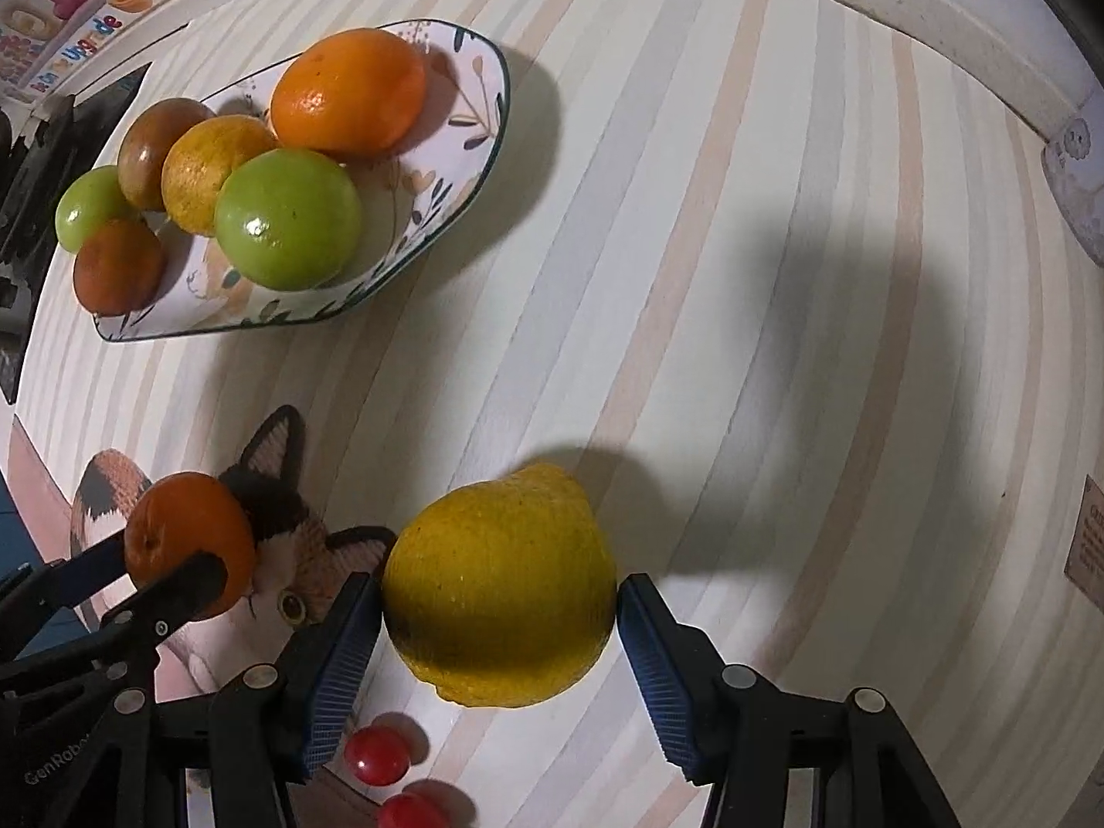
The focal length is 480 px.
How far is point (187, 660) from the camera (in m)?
0.209
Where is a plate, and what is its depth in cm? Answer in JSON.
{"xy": [416, 191], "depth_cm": 16.3}
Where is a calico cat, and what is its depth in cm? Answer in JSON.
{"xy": [305, 564], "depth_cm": 18.4}
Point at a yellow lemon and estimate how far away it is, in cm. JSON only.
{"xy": [498, 585], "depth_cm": 9.7}
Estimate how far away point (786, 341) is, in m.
0.135
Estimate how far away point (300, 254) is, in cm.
13.7
